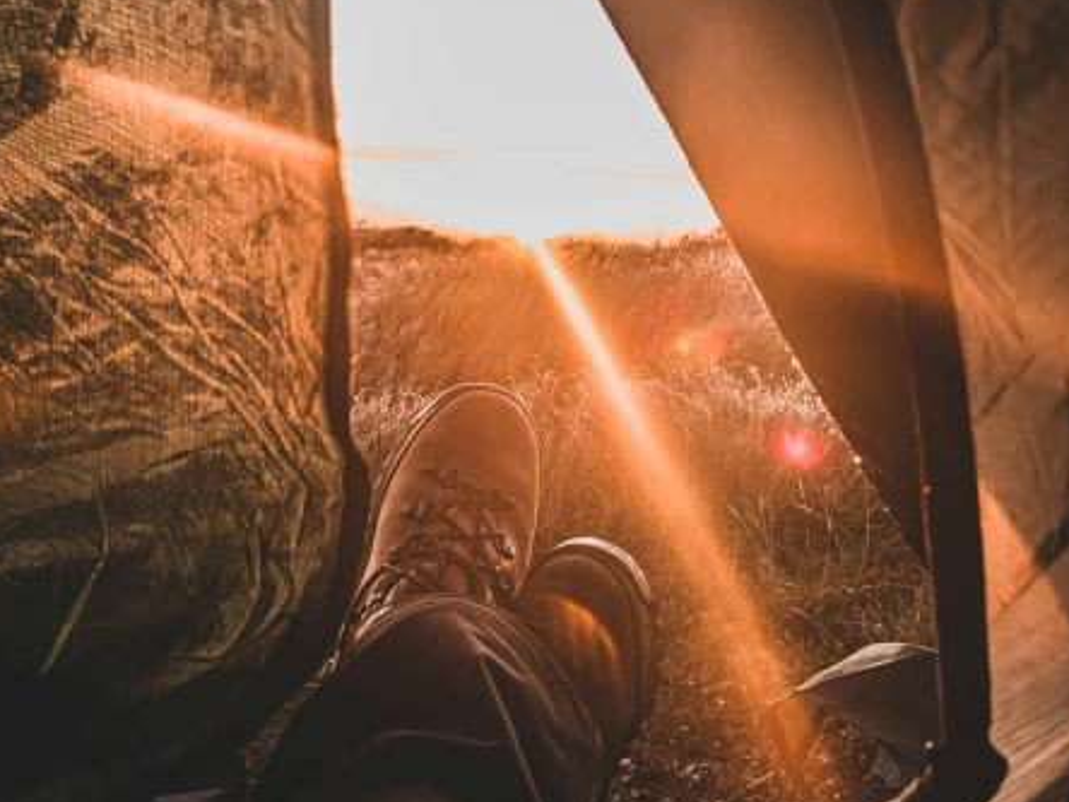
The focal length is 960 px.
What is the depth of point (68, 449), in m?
0.409
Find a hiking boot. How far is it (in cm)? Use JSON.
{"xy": [453, 509], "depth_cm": 67.2}
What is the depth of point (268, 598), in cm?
42.2
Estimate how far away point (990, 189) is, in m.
0.330
